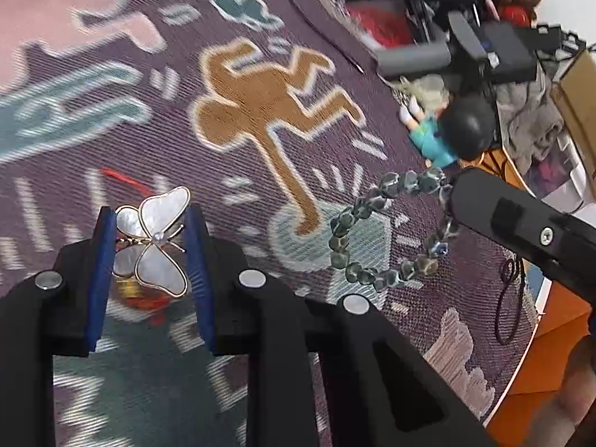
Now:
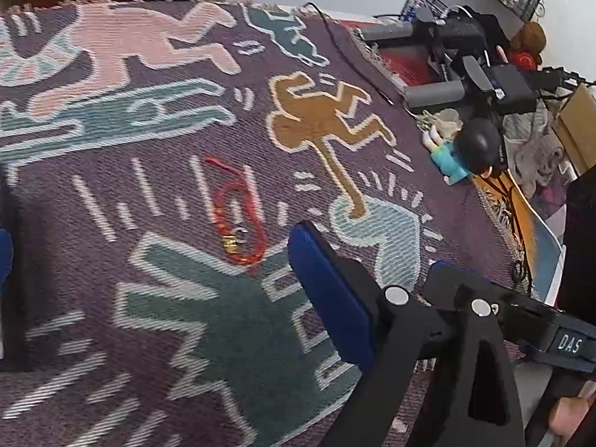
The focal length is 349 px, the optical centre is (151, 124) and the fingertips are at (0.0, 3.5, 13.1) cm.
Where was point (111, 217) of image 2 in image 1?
out of view
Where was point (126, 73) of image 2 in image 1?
[25, 67]
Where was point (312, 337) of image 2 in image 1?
[234, 392]
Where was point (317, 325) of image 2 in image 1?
[240, 376]
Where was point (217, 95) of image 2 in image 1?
[130, 83]
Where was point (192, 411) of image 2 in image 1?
out of view
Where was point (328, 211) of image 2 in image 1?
[268, 228]
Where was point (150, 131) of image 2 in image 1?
[42, 141]
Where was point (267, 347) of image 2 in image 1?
[176, 402]
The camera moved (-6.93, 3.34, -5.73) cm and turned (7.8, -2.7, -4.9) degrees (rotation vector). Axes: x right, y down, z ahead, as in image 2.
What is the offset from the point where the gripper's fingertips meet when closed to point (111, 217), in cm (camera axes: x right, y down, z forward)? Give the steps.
Same point in image 1: out of view, so can't triangulate
Depth ~ 24.2 cm
Right of the camera ~ -2.8 cm
Down from the camera ~ 6.7 cm
From the fingertips = (right, down, depth) - fingertips = (-2.8, 6.7, 24.2) - (0.0, 3.5, 13.1) = (-2.8, 3.2, 11.1) cm
Is that point where the fingertips would close? no
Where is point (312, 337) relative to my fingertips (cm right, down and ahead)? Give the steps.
Same point in image 1: (234, 392)
Lens distortion: too large to triangulate
Depth ~ 18.8 cm
Right of the camera ~ 11.1 cm
Down from the camera ~ 14.7 cm
From the fingertips = (right, down, depth) - fingertips = (11.1, 14.7, 18.8) - (0.0, 3.5, 13.1) = (11.1, 11.2, 5.7) cm
Is that point where the fingertips would close? no
